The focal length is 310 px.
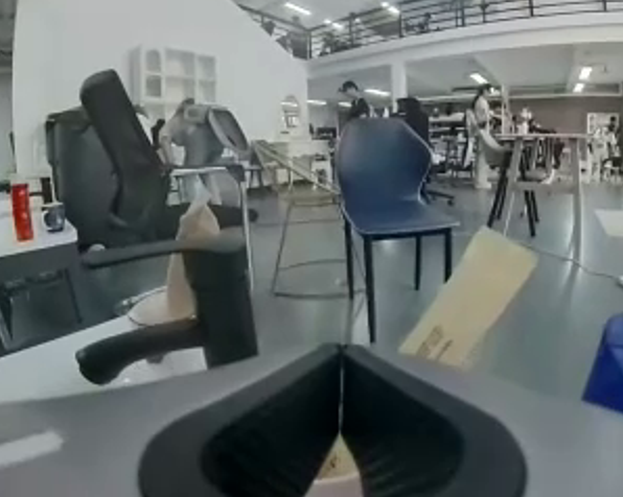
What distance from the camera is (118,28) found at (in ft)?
8.53

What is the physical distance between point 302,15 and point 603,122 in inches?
282.29

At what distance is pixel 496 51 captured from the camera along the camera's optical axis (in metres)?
4.11

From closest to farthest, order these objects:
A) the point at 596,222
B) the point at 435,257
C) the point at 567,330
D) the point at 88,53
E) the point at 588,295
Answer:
the point at 567,330
the point at 588,295
the point at 435,257
the point at 596,222
the point at 88,53

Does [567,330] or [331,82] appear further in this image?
[331,82]

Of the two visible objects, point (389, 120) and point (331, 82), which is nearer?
point (389, 120)

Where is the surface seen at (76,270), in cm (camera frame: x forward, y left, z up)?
(97.9, 80.7, -10.1)

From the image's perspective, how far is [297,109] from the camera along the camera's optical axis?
489.3 cm

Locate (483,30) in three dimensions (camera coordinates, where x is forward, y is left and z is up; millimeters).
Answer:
(3944, -2855, 3580)

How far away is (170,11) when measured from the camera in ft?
9.70

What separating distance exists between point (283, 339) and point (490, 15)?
627.7 cm

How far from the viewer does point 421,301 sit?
139.2 cm

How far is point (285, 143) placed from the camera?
4.54m

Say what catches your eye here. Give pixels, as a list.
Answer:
- cardboard box (469, 295)
- cup (331, 462)

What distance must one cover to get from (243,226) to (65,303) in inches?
28.43

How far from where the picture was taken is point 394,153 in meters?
1.35

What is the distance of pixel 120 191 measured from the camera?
1.25 m

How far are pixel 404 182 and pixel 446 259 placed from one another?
17.51 inches
